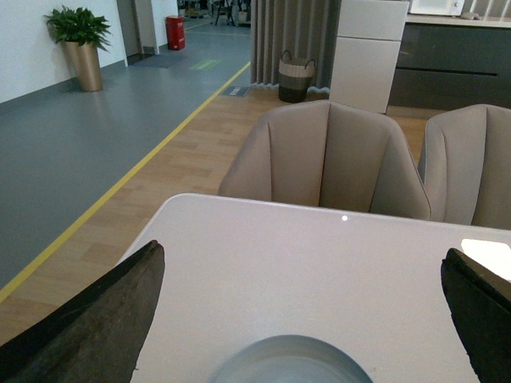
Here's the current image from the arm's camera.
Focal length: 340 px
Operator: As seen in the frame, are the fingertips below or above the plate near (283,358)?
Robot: above
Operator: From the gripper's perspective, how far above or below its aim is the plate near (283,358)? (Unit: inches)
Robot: 13 down
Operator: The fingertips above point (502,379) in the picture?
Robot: yes
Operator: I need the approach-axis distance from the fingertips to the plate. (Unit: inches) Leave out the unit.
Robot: 7
